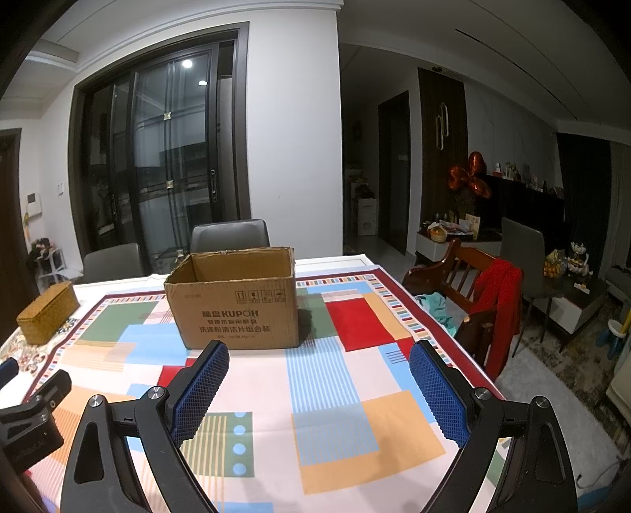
1. Estimate the distance between the camera and the spot at (409, 184). [centimeters] Round it. Tell me briefly.
It's 267 cm away.
2. Estimate the distance between the camera and the spot at (381, 130). [centimeters] Round it. Tell me briefly.
It's 301 cm away.
3. Estimate the distance between the camera and the spot at (470, 154). [centimeters] Round it. Tell me briefly.
It's 223 cm away.
4. Estimate the distance between the camera and the spot at (471, 231). [centimeters] Round it. Tell me briefly.
It's 231 cm away.
5. Estimate the distance between the camera and the spot at (302, 324). [centimeters] Round it. Tell me briefly.
It's 51 cm away.
6. Estimate the distance between the camera and the spot at (370, 474). [centimeters] Round it. Tell me briefly.
It's 21 cm away.
7. please estimate depth for the spot at (506, 254)
[centimeters] Round it. Tell me briefly.
The spot at (506, 254) sits about 118 cm away.
8. Let me check the distance from the spot at (506, 254) to the spot at (302, 324). [centimeters] Round it. Tell me briefly.
It's about 138 cm.
